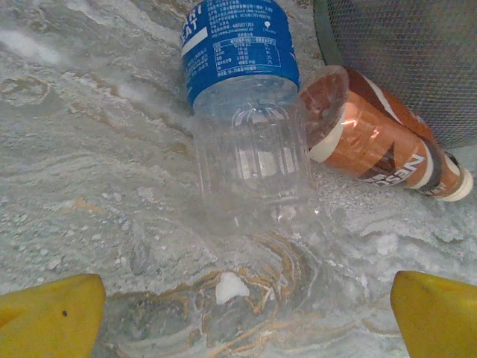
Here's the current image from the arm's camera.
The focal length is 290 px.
Q1. If you reflected this image in a mirror held along its bottom edge, would the reflection show the blue-labelled bottle near (x=241, y=67) to the left or right of the white cap near (x=457, y=197)?
(a) right
(b) left
A1. (b)

Q2. If the rule is 'grab the white cap near (x=457, y=197) unless it is farther from the camera than the blue-labelled bottle near (x=241, y=67)', should the white cap near (x=457, y=197) be grabbed?
(a) no
(b) yes
A2. (a)

Q3. If the camera image were flipped horizontally, on which side of the blue-labelled bottle near (x=241, y=67) would the white cap near (x=457, y=197) appear, right or left?
(a) right
(b) left
A3. (b)

Q4. If the camera moved only as far as the blue-labelled bottle near (x=241, y=67) is away, would it still fall short of the white cap near (x=457, y=197)?
(a) yes
(b) no
A4. (a)

